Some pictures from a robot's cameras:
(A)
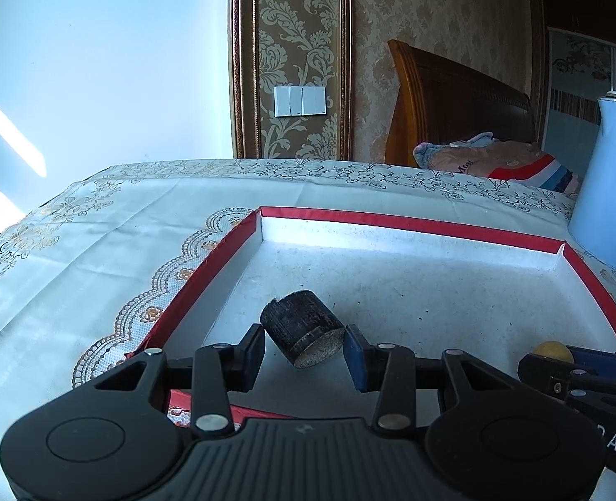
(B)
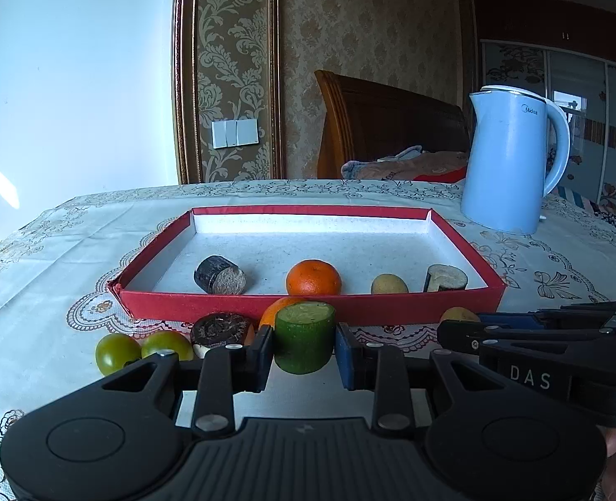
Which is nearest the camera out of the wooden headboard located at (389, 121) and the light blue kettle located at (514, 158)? the light blue kettle
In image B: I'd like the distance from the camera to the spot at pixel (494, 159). 40.7 centimeters
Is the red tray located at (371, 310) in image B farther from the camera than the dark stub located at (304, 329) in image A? yep
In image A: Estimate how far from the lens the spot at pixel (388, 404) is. 6.6 centimeters
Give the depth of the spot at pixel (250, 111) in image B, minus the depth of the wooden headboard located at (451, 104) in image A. -16.8 centimeters
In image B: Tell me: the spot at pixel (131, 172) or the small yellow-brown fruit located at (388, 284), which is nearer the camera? the small yellow-brown fruit located at (388, 284)
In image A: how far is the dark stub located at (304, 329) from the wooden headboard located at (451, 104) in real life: 137.7 centimeters
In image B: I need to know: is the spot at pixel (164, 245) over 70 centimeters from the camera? nope
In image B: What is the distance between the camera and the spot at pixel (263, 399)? 16.8 centimeters
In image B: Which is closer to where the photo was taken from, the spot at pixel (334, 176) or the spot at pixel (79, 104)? the spot at pixel (79, 104)
